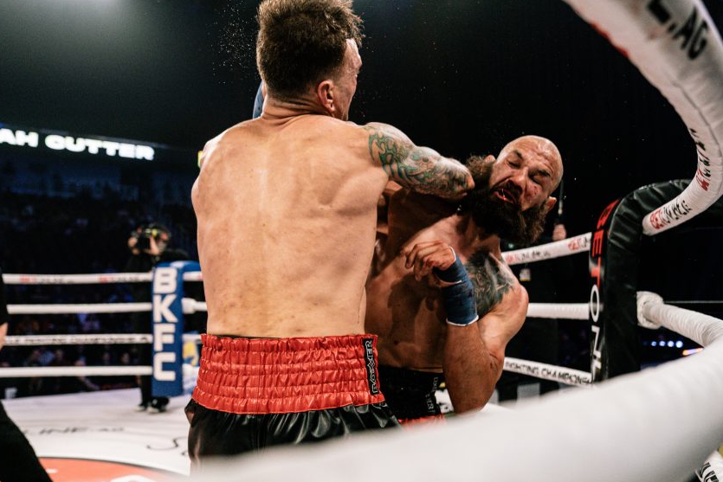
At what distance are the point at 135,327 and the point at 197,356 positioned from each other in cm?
62

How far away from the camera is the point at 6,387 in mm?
5636

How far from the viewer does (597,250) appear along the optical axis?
1.60 metres

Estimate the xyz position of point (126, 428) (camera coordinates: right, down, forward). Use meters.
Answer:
(-1.52, 1.22, 3.43)

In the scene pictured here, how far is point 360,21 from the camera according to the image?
1.38 m

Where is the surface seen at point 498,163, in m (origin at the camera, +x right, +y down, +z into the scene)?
(0.43, -0.24, 1.69)

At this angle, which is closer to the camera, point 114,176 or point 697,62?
point 697,62

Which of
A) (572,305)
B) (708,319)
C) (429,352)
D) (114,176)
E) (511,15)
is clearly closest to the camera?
(708,319)

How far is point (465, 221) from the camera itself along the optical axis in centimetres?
171

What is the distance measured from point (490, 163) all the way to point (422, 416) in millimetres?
799

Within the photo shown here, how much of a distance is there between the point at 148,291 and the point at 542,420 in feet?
14.0

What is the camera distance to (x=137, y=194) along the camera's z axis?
920 centimetres

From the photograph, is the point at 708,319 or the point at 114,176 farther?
the point at 114,176

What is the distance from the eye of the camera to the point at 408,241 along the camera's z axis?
164 centimetres

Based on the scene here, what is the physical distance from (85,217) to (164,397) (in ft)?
19.8

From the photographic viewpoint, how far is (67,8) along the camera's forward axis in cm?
756

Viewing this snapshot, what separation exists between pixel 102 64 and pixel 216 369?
8.32 meters

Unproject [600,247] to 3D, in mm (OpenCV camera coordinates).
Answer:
(696, 18, 1582)

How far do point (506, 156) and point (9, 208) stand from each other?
8.77 metres

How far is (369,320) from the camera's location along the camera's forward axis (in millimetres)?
1590

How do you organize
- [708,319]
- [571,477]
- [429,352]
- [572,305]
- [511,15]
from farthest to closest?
[511,15] > [572,305] > [429,352] > [708,319] > [571,477]

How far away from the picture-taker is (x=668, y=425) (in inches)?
11.9

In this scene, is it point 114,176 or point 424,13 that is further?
point 114,176
